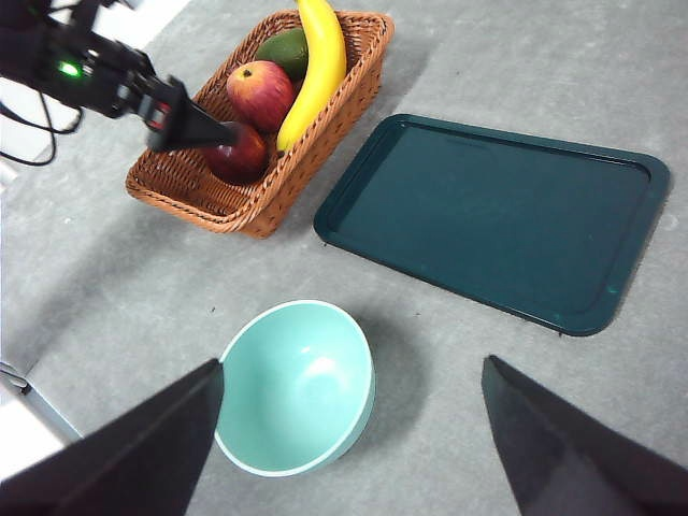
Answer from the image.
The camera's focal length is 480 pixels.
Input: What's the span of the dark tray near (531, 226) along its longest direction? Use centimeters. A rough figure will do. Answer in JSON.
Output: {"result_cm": 27}
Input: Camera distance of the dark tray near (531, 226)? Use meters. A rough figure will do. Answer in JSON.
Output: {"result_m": 0.39}
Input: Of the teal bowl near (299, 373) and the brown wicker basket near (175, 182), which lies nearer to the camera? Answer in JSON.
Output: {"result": "teal bowl"}
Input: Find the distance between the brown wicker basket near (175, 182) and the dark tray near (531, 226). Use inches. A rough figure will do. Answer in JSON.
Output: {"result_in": 15}
